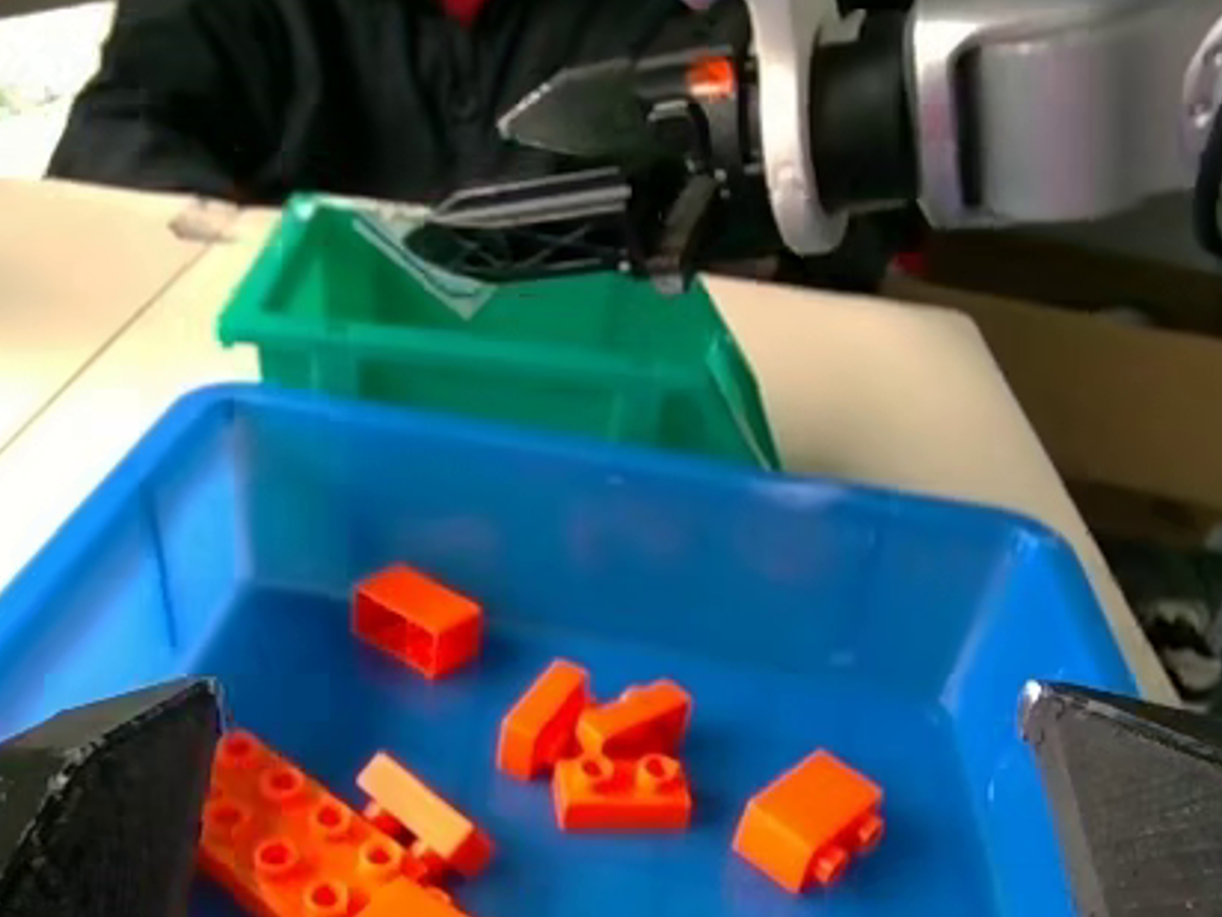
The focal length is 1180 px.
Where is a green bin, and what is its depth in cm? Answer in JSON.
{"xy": [615, 390], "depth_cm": 31.6}
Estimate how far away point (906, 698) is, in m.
0.327
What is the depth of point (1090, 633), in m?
0.267
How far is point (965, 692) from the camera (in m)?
0.317
